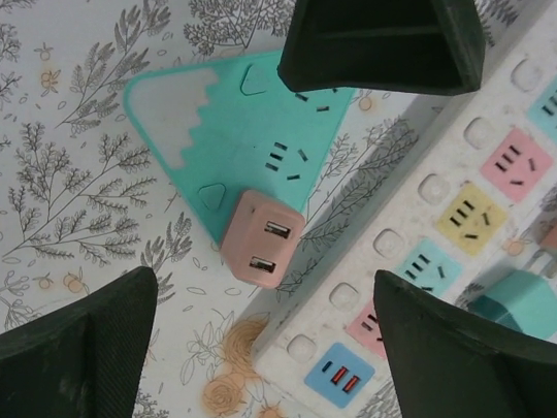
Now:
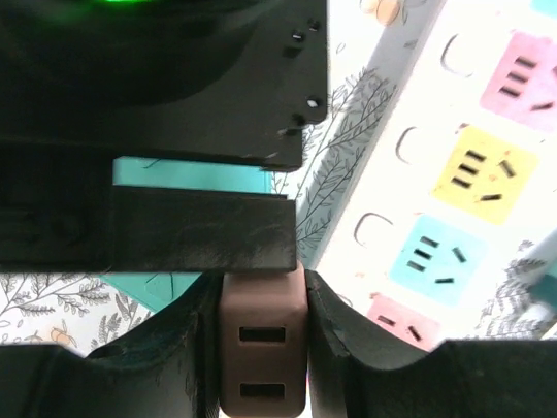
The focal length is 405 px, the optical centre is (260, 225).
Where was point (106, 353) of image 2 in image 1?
on the gripper
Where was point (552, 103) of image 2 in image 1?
[522, 182]
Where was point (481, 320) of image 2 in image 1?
hidden
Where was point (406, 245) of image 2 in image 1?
[408, 258]
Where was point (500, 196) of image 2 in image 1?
[477, 237]
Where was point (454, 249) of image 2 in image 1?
[439, 267]
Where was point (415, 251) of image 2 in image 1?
[412, 263]
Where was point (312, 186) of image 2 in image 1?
[338, 196]
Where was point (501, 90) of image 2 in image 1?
[496, 164]
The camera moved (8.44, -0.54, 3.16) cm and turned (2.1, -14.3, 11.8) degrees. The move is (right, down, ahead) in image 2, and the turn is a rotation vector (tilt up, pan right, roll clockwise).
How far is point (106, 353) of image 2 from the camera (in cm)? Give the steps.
Match in image 1: it moves with the camera, so can't triangulate
Estimated depth: about 7.2 cm
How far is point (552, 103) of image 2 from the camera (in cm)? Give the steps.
Match in image 1: (522, 182)
Lens distortion: small
With the camera's turn undone = (522, 182) rotated by (-2.1, 14.3, -11.8) degrees = (676, 113)
Parallax in x = 676 - 552 = 124 px
Pixels from centre = 676 - 260 = 416 px
Depth = (focal length * move right - pixels from centre * move ahead) / parallax = (405 * 8.44 - 416 * 3.16) / 124 = (3418.2 - 1314.56) / 124 = 2103.64 / 124 = 17.0 cm
